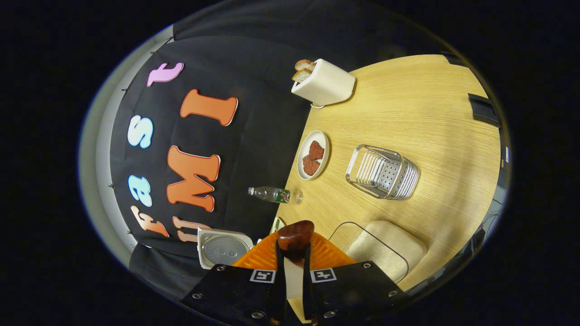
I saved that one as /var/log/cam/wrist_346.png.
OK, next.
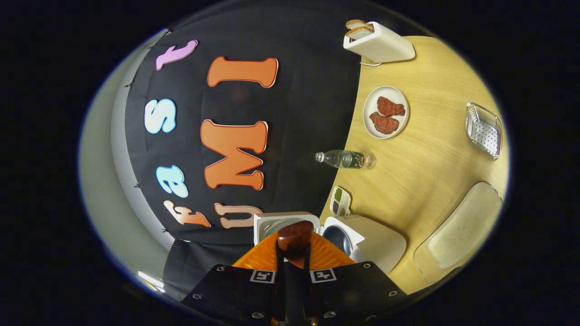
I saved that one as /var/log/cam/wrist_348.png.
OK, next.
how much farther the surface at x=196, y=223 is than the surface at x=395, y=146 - 42.7 cm
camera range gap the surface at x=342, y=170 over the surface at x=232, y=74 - 28.7 cm
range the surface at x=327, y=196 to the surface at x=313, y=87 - 68.2 cm
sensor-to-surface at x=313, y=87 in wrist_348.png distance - 51.5 cm
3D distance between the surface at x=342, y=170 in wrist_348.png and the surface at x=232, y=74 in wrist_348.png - 72.8 cm
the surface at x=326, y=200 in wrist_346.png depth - 46.5 cm
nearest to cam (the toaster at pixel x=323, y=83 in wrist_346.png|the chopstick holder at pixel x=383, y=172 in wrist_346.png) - the chopstick holder
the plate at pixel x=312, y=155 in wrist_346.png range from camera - 57.6 cm
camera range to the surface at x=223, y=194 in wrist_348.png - 71.4 cm
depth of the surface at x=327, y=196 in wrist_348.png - 85.0 cm
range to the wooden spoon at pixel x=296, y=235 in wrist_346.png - 9.7 cm
